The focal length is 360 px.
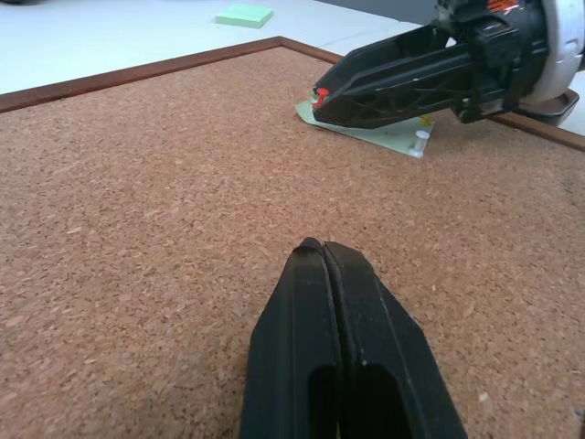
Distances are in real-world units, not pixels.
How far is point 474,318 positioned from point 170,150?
0.141m

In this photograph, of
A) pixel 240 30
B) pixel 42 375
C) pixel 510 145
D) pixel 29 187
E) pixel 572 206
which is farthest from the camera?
pixel 240 30

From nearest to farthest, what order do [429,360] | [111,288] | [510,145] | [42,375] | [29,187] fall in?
[429,360] < [42,375] < [111,288] < [29,187] < [510,145]

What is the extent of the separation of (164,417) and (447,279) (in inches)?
3.73

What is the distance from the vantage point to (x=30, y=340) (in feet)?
0.302

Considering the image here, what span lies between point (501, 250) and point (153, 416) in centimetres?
12.8

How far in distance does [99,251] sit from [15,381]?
0.043m

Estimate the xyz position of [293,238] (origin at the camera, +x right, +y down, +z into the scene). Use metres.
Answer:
(0.001, 0.005, 0.130)

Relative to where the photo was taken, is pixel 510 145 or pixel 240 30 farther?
pixel 240 30

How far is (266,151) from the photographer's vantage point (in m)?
0.175

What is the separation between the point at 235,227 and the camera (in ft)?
0.432

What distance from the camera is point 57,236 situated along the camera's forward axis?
120mm

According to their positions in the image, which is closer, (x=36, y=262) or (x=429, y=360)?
(x=429, y=360)

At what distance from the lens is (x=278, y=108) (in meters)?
0.214

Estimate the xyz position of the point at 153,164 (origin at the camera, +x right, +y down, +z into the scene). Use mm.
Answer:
(-61, -26, 158)

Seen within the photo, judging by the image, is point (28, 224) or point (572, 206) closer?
point (28, 224)

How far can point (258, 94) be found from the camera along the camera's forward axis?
22.7 cm

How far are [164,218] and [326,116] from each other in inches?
4.01

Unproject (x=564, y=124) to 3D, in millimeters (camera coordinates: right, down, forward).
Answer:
(202, -73, 263)

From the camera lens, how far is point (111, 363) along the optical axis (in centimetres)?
9.0

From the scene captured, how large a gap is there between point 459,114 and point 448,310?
4.49 inches

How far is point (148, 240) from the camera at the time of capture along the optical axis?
123 millimetres

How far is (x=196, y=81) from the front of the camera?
0.234 meters
